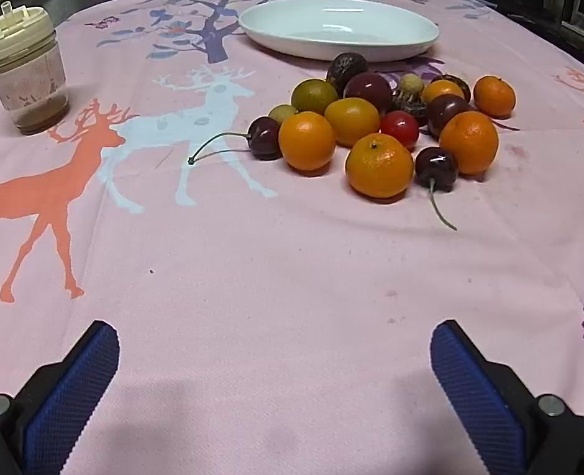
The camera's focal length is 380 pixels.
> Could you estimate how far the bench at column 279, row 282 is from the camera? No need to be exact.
about 19 cm
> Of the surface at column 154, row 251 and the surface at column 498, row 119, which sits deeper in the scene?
the surface at column 498, row 119
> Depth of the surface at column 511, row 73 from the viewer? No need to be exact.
about 39 cm
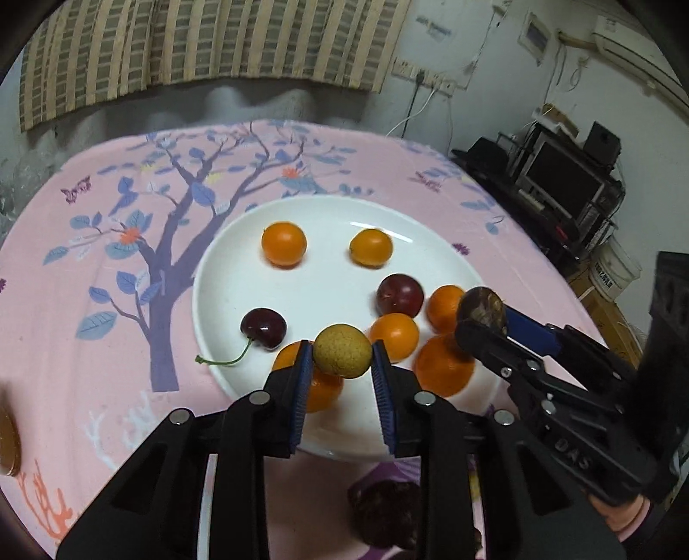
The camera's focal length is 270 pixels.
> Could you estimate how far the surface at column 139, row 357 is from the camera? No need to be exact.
about 15 cm
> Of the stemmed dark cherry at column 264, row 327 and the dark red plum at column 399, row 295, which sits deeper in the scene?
the dark red plum
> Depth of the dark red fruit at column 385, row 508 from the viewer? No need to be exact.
about 12 cm
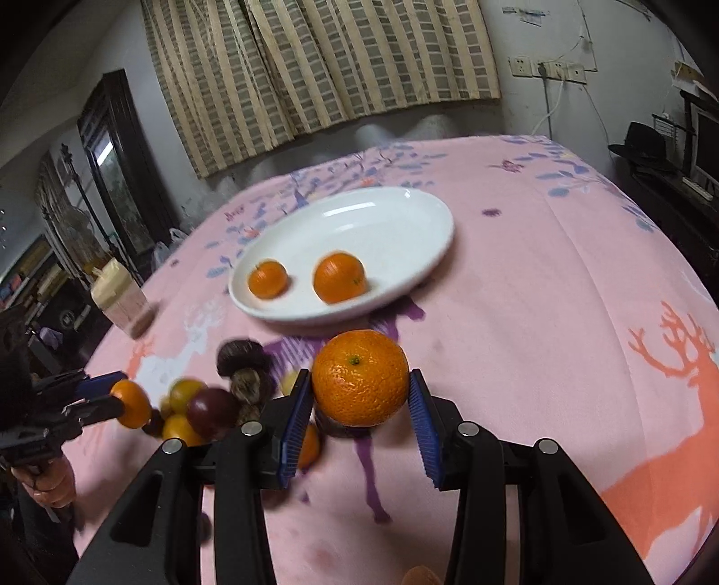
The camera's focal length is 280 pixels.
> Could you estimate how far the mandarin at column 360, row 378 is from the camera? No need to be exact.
about 11 cm
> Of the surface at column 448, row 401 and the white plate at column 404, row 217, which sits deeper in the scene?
the white plate at column 404, row 217
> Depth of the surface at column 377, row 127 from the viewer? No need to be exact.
about 94 cm
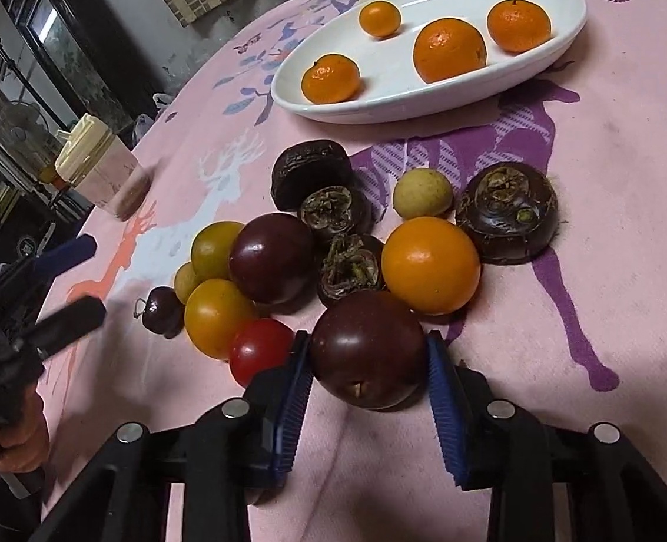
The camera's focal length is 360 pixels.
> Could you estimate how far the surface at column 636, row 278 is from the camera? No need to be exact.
about 10 cm
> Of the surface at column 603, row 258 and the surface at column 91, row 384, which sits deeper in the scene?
the surface at column 91, row 384
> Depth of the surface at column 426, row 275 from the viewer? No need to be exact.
about 11 cm
